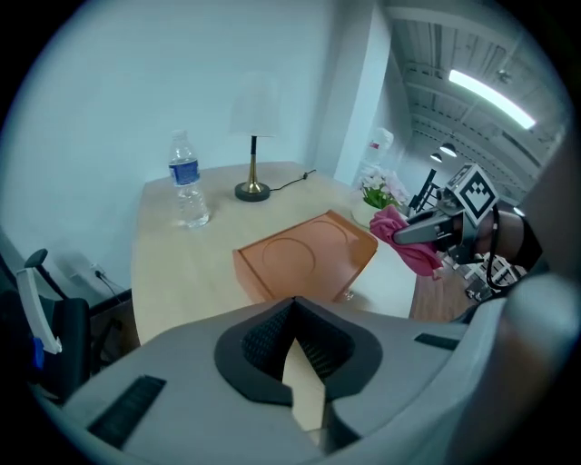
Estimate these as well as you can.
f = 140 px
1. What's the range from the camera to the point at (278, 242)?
About 22.4cm.
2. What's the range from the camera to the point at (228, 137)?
About 64.5cm.
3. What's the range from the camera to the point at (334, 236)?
About 26.1cm.
